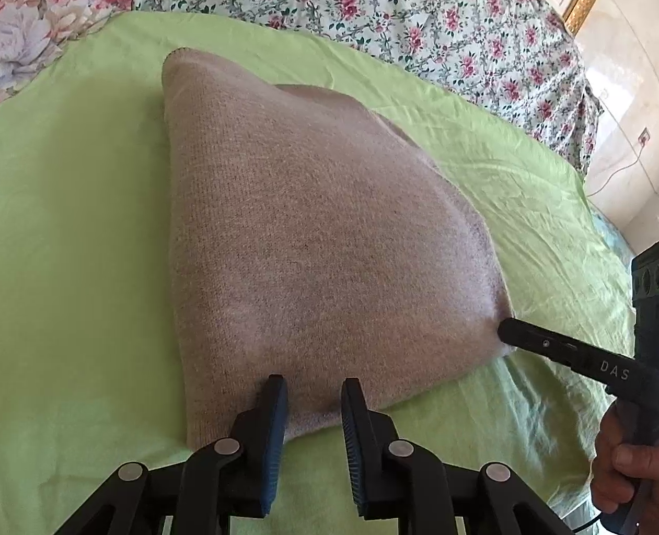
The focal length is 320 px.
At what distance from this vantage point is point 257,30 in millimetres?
435

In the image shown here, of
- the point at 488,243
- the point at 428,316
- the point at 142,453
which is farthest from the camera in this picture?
the point at 488,243

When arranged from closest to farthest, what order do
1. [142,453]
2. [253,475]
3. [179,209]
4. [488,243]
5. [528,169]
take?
[253,475], [142,453], [179,209], [488,243], [528,169]

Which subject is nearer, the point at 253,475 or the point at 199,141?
the point at 253,475

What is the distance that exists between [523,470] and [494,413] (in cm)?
5.8

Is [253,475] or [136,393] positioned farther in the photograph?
[136,393]

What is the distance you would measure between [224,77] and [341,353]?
0.649ft

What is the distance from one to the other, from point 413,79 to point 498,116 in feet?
0.954

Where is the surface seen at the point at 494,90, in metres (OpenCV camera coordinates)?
(0.399, -0.439, 0.627)

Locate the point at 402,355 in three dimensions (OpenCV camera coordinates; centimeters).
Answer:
(3.8, 4.4, 15.8)

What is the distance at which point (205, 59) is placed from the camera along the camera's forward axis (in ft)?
0.709

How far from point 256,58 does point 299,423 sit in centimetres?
47.4

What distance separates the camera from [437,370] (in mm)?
169

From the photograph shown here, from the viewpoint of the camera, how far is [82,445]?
0.085 m

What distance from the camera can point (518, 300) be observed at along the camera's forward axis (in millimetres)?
304

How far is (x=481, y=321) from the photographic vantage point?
8.12 inches

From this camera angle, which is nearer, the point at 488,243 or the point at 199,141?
the point at 199,141

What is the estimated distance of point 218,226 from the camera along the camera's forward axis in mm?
133

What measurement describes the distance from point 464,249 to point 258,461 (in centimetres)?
20.0

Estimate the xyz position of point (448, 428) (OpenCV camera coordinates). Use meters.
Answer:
(0.072, 0.093, 0.165)

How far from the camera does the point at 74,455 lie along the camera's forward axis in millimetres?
81

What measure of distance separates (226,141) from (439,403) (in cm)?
19.0

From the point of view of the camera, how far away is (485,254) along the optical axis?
0.797 ft
